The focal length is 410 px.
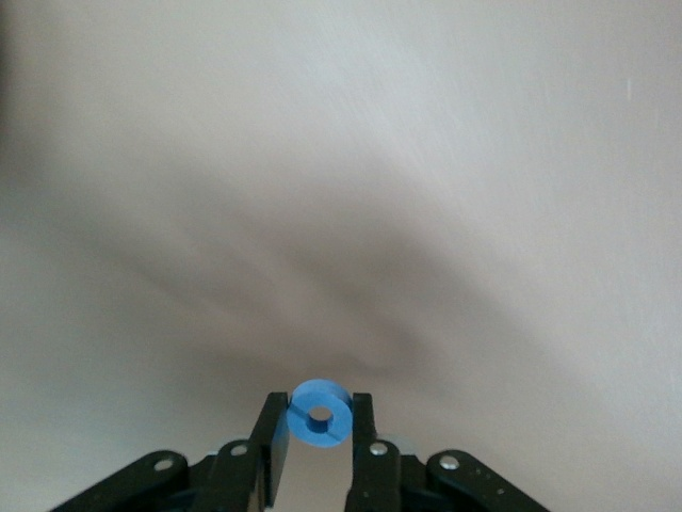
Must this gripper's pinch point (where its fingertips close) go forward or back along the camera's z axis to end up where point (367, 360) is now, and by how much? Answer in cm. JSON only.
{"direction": "forward", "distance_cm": 5.1}

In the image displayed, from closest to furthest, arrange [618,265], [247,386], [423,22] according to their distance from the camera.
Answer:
[423,22] < [618,265] < [247,386]

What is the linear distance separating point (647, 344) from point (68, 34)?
31.2 centimetres

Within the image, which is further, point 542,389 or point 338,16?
point 542,389

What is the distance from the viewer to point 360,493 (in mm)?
92

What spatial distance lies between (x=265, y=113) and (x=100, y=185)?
89 mm

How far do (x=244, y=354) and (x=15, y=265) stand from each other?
0.13 meters

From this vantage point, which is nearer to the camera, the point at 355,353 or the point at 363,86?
the point at 363,86

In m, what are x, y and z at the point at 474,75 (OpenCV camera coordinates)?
(0.057, -0.082, 0.181)

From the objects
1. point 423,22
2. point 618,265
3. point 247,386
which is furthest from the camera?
point 247,386

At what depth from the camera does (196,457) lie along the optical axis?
234mm

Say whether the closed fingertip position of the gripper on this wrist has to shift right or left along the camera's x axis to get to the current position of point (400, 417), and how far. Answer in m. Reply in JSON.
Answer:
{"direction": "right", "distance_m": 0.040}

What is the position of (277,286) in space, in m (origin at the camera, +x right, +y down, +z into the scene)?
(-0.033, 0.013, 0.208)

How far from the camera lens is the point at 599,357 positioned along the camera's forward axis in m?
0.21

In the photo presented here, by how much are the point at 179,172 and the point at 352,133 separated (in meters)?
0.08

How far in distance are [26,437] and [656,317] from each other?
1.142 feet

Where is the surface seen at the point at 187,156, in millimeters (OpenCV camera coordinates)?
(-75, -49, 195)

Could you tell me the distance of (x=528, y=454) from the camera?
0.22m

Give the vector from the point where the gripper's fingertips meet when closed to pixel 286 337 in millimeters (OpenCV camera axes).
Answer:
(-20, -22, 50)

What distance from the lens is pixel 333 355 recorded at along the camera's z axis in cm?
21.5

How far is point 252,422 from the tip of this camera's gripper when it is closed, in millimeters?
80

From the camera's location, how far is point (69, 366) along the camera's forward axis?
0.22 metres

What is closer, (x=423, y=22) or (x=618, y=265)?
(x=423, y=22)

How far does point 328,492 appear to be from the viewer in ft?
0.77

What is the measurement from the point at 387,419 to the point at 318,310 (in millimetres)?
72

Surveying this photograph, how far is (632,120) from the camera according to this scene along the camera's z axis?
0.596ft

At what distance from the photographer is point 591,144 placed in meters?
0.18
